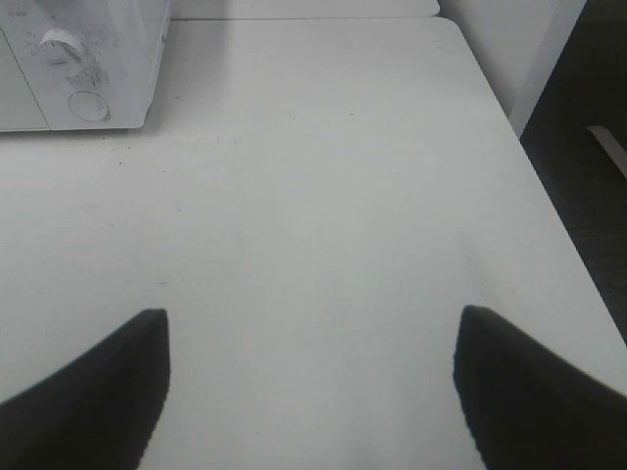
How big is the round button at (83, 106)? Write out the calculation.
Actual size ≈ 3.6 cm
Opposite edges: (69, 106), (107, 106)
Apparent size = 107 - 69 = 38 px
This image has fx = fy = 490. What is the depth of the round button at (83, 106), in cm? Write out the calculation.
Distance from the camera = focal length · actual size / apparent size = 490 · 3.6 / 38 = 46.4 cm
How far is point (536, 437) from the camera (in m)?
0.085
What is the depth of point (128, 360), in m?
0.094
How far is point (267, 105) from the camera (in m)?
0.567
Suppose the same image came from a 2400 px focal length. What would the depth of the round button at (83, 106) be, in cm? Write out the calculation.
Distance from the camera = focal length · actual size / apparent size = 2400 · 3.6 / 38 = 227.4 cm
